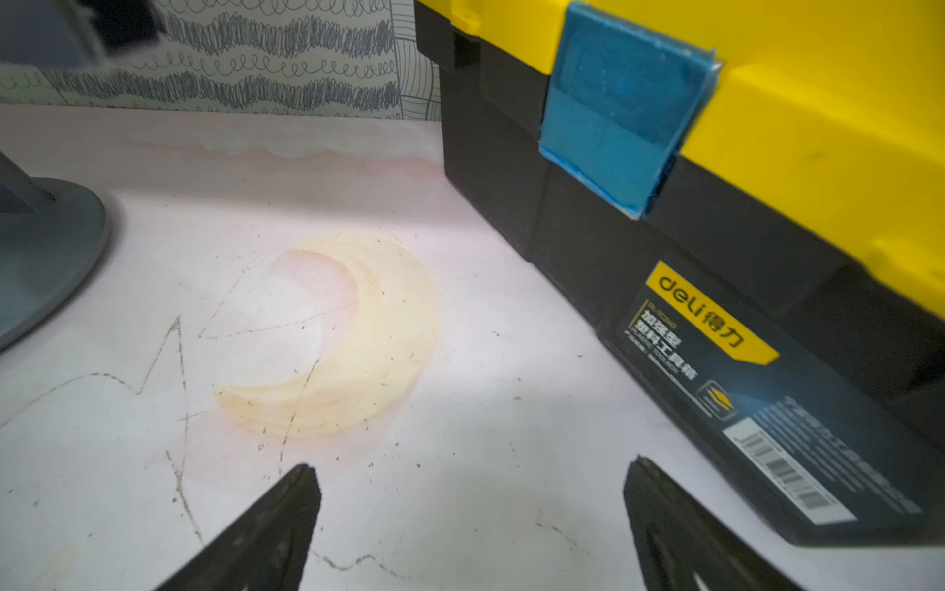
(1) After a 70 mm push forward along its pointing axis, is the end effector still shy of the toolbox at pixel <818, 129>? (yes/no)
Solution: No.
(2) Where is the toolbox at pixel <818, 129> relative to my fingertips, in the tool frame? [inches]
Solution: 3.6 in to the right, 3.3 in up and 1.3 in forward.
